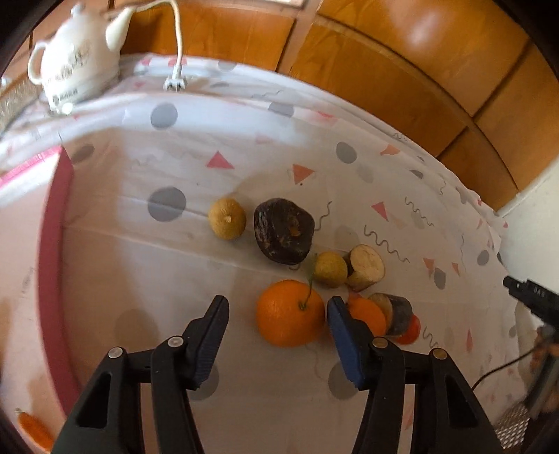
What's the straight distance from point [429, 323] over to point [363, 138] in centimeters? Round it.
24 cm

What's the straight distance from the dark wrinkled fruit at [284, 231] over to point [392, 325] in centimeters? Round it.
10 cm

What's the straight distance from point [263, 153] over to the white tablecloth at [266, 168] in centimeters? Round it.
2 cm

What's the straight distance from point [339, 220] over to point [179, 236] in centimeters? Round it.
14 cm

